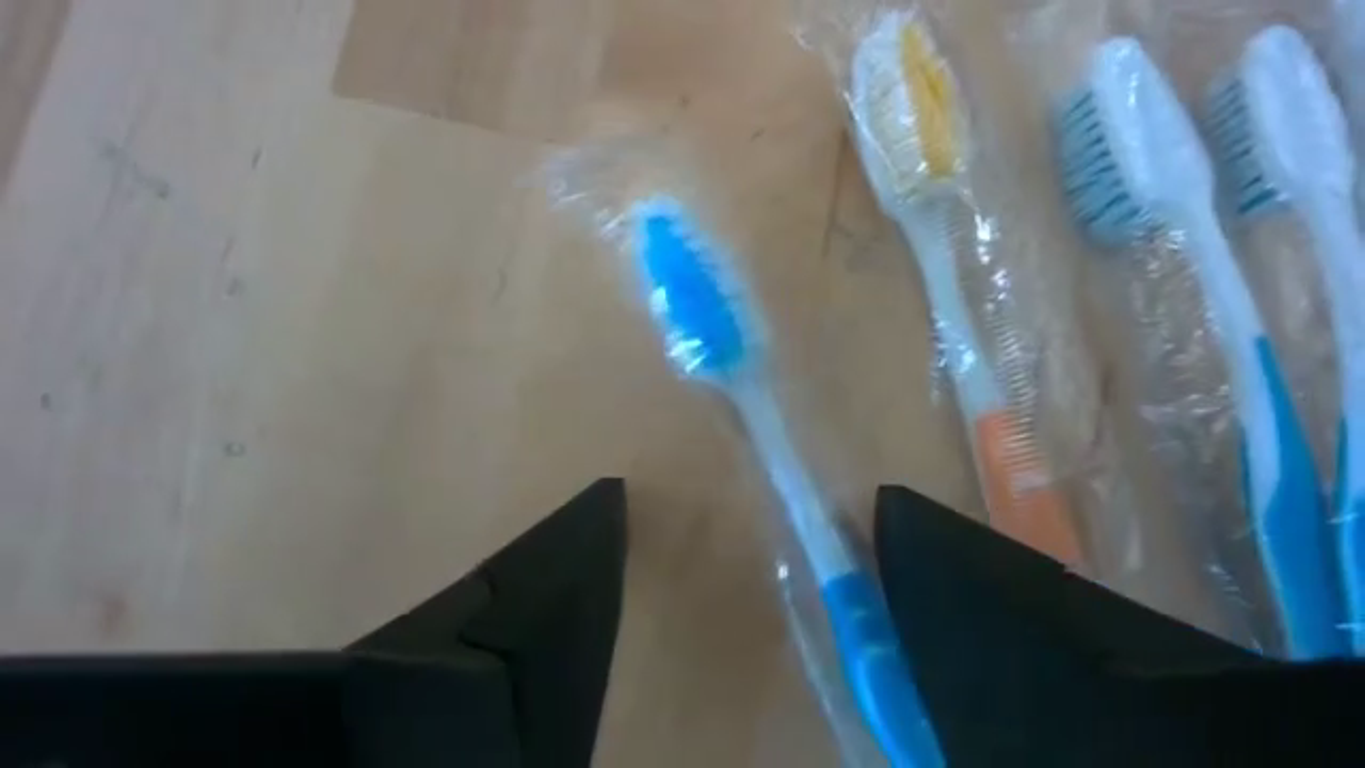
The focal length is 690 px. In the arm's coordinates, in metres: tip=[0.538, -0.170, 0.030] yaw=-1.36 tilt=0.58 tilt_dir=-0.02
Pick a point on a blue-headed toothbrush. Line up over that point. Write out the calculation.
Blue-headed toothbrush: at (694, 301)
Where the gripper would land: (752, 510)
Offset right in the image: about -0.011 m
Offset up in the image: about 0.032 m
Image right, in the arm's axes = (cos(yaw), sin(yaw)) = (cos(-1.36), sin(-1.36)) = (0.209, -0.978)
Image up, in the arm's axes = (-sin(yaw), cos(yaw)) = (0.978, 0.209)
Move = offset right * image right + offset up * image up = -0.011 * (0.209, -0.978) + 0.032 * (0.978, 0.209) = (0.029, 0.017) m
Goal = tip + move = (0.538, -0.170) + (0.029, 0.017) = (0.567, -0.153) m
Distance to move = sqrt(0.029^2 + 0.017^2) = 0.034 m
Already lined up (within 0.02 m)? 0.034 >= 0.02, so no
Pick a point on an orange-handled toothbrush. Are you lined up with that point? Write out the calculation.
Orange-handled toothbrush: at (941, 263)
Where the gripper would land: (752, 510)
Offset right in the image: about 0.028 m
Offset up in the image: about 0.038 m
Image right, in the arm's axes = (cos(yaw), sin(yaw)) = (cos(-1.36), sin(-1.36)) = (0.209, -0.978)
Image up, in the arm's axes = (-sin(yaw), cos(yaw)) = (0.978, 0.209)
Move = offset right * image right + offset up * image up = 0.028 * (0.209, -0.978) + 0.038 * (0.978, 0.209) = (0.043, -0.019) m
Goal = tip + move = (0.538, -0.170) + (0.043, -0.019) = (0.581, -0.189) m
Distance to move = sqrt(0.043^2 + (-0.019)^2) = 0.047 m
Lined up (within 0.02 m)? 0.047 >= 0.02, so no
